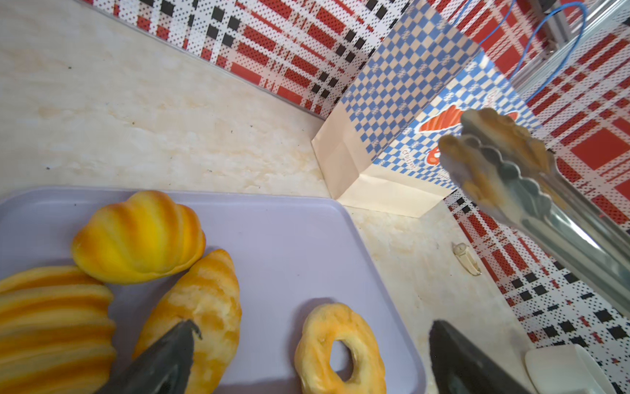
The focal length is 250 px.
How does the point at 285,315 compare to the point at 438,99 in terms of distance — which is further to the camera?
the point at 438,99

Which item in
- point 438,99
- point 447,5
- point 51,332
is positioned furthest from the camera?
point 447,5

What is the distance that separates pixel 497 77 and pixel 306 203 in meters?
0.289

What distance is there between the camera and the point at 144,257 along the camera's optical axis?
0.176m

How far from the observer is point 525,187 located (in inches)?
6.18

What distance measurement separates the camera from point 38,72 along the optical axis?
10.32 inches

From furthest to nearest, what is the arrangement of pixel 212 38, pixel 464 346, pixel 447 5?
pixel 447 5 > pixel 212 38 > pixel 464 346

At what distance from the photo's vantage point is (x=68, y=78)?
10.96 inches

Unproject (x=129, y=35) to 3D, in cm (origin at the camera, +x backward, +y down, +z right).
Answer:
(-38.4, -23.8, -29.3)

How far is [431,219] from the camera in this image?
25.02 inches

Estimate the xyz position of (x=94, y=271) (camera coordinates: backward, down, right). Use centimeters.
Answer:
(-16.4, 4.7, -14.8)

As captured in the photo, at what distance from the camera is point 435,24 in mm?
323

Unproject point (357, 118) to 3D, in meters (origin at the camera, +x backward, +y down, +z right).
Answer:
(-0.411, -0.122, 0.071)

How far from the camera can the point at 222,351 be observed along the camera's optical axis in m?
0.174

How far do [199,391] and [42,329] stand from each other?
9.3 centimetres

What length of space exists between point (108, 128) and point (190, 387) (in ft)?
0.866

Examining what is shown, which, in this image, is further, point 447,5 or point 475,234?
point 475,234

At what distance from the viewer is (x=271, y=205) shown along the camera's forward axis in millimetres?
340

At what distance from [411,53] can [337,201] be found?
234mm

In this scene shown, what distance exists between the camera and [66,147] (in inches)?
9.21

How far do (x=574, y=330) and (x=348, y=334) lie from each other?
0.638 m

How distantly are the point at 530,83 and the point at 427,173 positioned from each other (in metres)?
0.541

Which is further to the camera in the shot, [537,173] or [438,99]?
[438,99]
